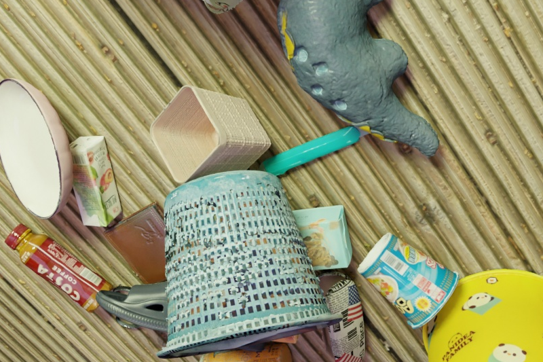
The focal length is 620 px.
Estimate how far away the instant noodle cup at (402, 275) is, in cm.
85.2
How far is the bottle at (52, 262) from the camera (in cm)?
99.0
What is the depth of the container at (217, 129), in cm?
77.5
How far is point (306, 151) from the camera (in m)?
0.815
